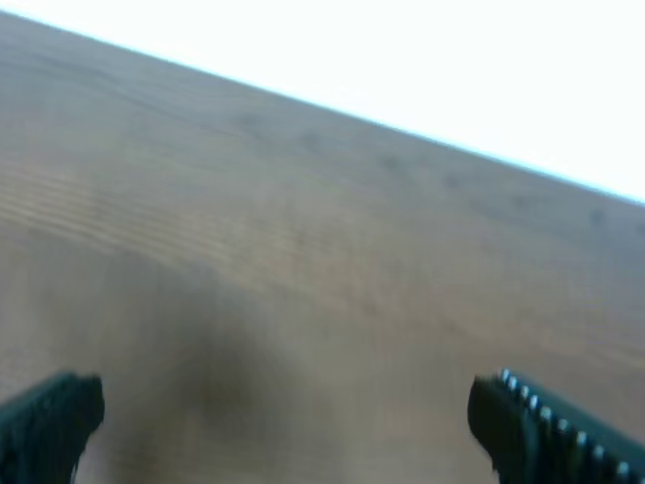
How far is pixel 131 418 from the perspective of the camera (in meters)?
0.279

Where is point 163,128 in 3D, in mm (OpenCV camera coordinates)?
(-182, -130, 486)

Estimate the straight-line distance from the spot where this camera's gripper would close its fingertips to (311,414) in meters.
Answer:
0.249

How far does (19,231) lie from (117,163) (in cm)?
12.1

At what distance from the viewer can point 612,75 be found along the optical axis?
0.611m

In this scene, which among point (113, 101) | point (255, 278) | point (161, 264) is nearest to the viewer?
point (161, 264)

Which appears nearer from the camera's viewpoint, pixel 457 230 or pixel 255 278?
pixel 255 278

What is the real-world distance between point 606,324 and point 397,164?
30.8cm

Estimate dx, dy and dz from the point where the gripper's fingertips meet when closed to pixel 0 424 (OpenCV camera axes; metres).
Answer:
(-0.043, -0.005, -0.030)

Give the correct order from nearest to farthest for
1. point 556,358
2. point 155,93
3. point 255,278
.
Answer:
point 255,278 → point 556,358 → point 155,93

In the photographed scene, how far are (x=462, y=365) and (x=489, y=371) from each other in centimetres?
2.8

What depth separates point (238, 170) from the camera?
18.94 inches

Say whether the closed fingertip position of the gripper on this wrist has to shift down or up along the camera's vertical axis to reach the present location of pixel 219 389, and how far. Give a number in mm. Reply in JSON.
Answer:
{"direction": "down", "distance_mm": 74}

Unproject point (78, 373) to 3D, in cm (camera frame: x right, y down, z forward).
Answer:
(-16.7, 9.0, 28.5)

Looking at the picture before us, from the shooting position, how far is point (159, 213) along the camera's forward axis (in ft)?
1.323

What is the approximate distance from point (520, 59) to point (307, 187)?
343 millimetres

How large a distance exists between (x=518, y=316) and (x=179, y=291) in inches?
13.66

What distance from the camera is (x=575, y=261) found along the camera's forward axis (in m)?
0.582

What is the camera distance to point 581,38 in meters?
0.573

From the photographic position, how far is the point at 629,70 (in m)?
0.605

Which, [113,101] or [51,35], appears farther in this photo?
[51,35]

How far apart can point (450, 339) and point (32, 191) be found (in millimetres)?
407

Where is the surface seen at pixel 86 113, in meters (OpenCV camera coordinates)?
(-0.260, -0.142, 0.461)

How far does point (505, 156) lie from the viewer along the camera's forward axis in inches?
27.75

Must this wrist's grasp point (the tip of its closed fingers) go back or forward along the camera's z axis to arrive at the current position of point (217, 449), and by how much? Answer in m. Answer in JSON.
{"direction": "forward", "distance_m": 0.192}

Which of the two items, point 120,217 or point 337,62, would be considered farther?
point 337,62

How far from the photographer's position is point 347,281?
42.6cm
